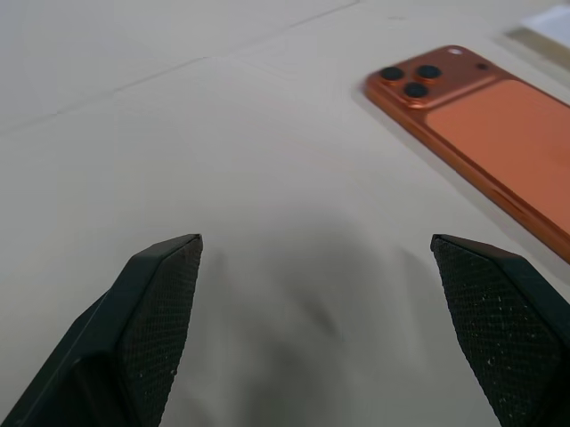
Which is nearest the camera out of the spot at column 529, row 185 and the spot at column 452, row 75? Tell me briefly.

The spot at column 529, row 185 is in front.

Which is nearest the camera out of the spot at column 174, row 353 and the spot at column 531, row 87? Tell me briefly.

The spot at column 174, row 353 is in front.

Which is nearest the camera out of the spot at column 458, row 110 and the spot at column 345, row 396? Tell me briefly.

The spot at column 345, row 396 is in front.

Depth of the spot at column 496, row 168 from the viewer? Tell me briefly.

15.3 cm.

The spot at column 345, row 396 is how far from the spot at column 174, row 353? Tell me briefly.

The distance is about 5.5 cm.

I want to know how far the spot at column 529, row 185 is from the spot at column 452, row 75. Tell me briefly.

Roughly 8.3 cm in a straight line.

